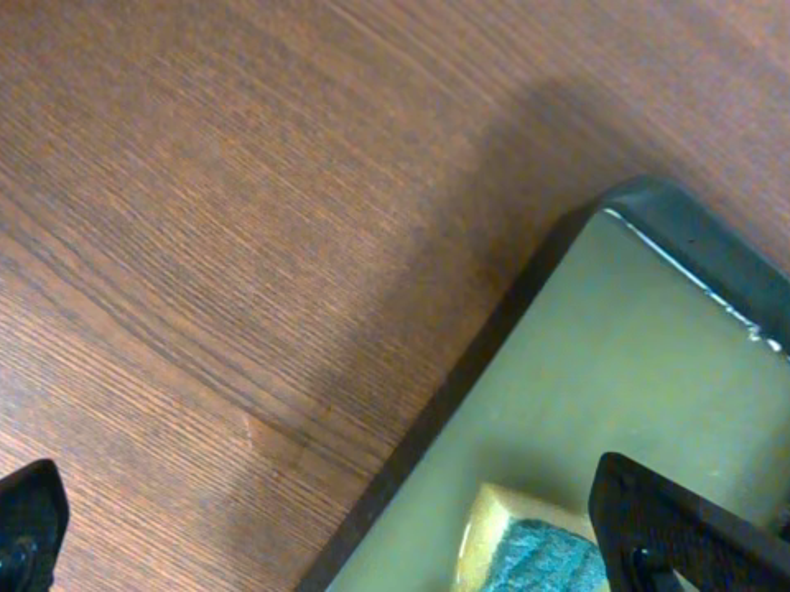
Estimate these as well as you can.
With the gripper as reference, the shallow pale liquid sits to the right.
The axial distance from the jaws to the shallow pale liquid is 13.4 centimetres.
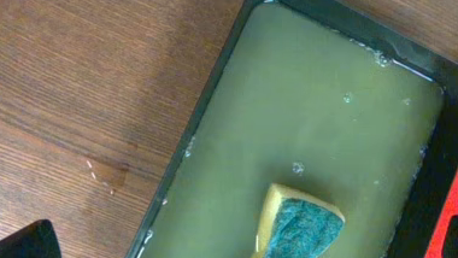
With the gripper as reference, the sponge sits to the right.
The axial distance from the jaws to the shallow pale liquid is 19.7 centimetres.
